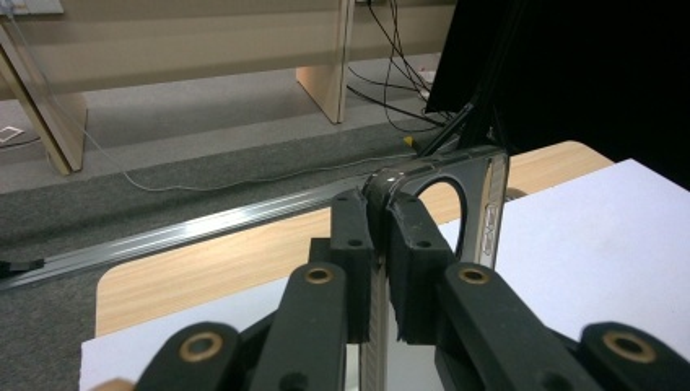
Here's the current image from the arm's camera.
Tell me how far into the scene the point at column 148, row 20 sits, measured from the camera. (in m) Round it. 1.3
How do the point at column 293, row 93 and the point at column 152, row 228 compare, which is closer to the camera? point at column 152, row 228
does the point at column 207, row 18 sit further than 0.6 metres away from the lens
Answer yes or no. yes
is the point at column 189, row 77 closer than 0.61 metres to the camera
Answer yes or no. no
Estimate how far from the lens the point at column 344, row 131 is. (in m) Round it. 1.8
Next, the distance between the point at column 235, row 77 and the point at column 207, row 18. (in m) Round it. 0.9
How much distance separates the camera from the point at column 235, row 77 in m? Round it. 2.2
